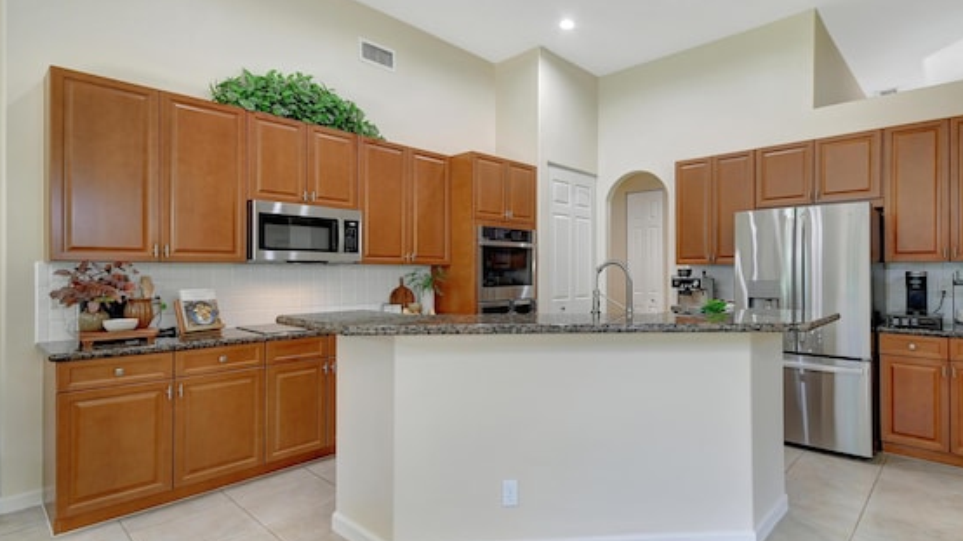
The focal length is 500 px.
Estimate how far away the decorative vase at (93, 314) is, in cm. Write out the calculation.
Edges: (77, 316), (109, 316)
True span ≈ 17.5 cm
Apparent span = 109 - 77 = 32 px
Distance from the camera = focal length * true span / apparent span = 500 * 17.5 / 32 = 273.4 cm
